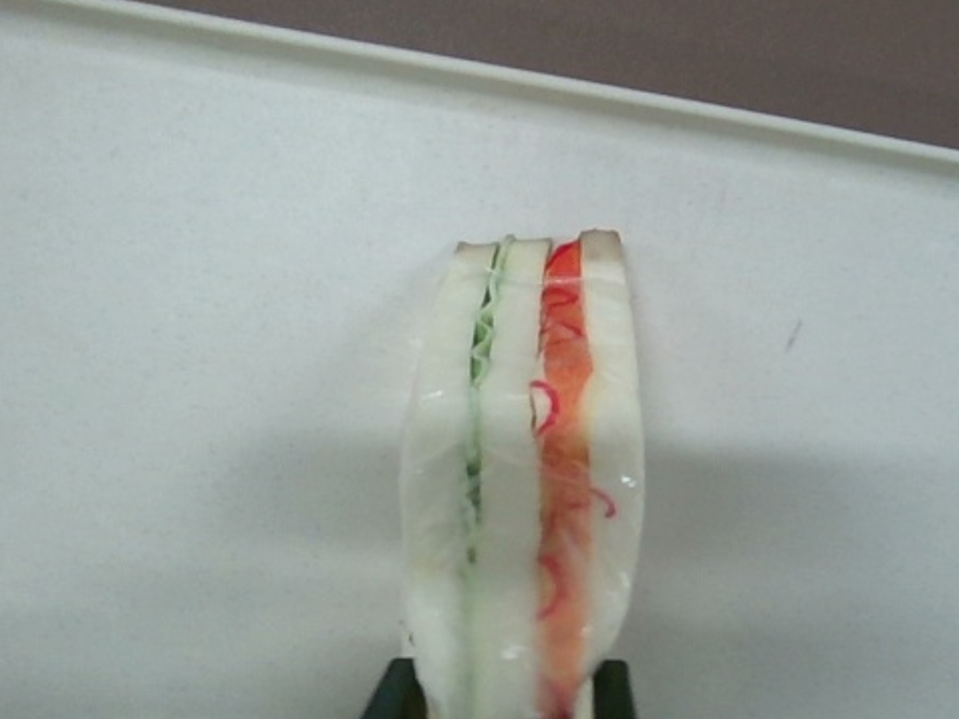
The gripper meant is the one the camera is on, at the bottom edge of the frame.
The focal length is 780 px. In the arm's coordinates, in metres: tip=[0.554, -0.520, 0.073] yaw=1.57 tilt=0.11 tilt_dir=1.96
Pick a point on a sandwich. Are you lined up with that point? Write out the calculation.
Sandwich: pixel (520, 540)
Spot straight below the gripper: (511, 699)
Error right in the image ≈ 0.002 m
Error up in the image ≈ 0.036 m
Image right, in the arm's axes = (cos(yaw), sin(yaw)) = (cos(1.57), sin(1.57)) = (0.001, 1.000)
Image up, in the arm's axes = (-sin(yaw), cos(yaw)) = (-1.000, 0.001)
Move = error right × image right + error up × image up = 0.002 × (0.001, 1.000) + 0.036 × (-1.000, 0.001) = (-0.036, 0.002) m
New position = tip + move = (0.554, -0.520) + (-0.036, 0.002) = (0.518, -0.518) m
Distance to move = √((-0.036)² + 0.002²) = 0.036 m
Lined up (within 0.02 m)? 0.036 ≥ 0.02, so no
